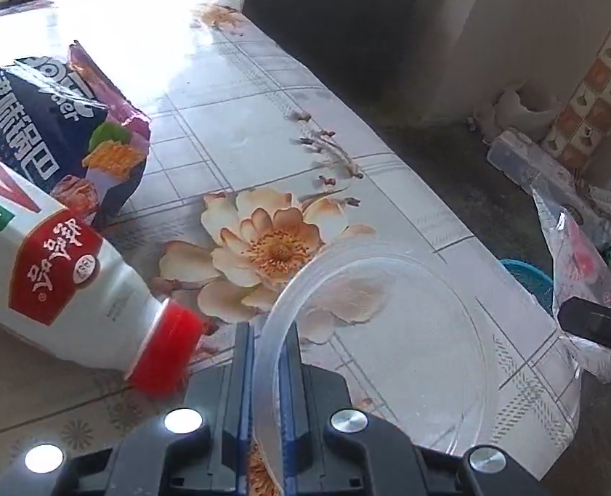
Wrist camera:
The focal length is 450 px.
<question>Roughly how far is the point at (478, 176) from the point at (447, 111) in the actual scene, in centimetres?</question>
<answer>27.6</answer>
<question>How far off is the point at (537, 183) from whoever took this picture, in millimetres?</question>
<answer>1312</answer>
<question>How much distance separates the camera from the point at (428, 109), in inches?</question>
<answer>54.5</answer>
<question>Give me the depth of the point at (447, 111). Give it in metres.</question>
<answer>1.444</answer>
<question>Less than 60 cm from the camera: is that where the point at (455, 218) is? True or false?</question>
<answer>True</answer>
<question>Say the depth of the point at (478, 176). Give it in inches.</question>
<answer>52.2</answer>
